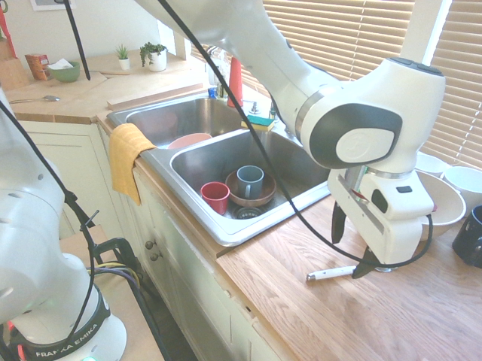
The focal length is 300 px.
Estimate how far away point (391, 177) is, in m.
0.392
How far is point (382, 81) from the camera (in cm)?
33.5
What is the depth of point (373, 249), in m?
0.447
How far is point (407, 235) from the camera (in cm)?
38.3
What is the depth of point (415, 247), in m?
0.394
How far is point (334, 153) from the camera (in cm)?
34.0
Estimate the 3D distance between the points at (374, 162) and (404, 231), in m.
0.105
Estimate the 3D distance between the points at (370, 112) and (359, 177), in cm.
11.8
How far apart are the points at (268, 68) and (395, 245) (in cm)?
28.3
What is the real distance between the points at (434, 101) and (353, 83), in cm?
9.3
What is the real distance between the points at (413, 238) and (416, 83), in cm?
19.3
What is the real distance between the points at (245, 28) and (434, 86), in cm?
21.9
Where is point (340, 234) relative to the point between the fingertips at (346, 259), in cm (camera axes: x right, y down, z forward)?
-0.4, -4.2, 2.0
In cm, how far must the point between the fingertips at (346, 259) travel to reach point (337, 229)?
5.5
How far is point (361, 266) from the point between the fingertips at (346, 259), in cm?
6.6
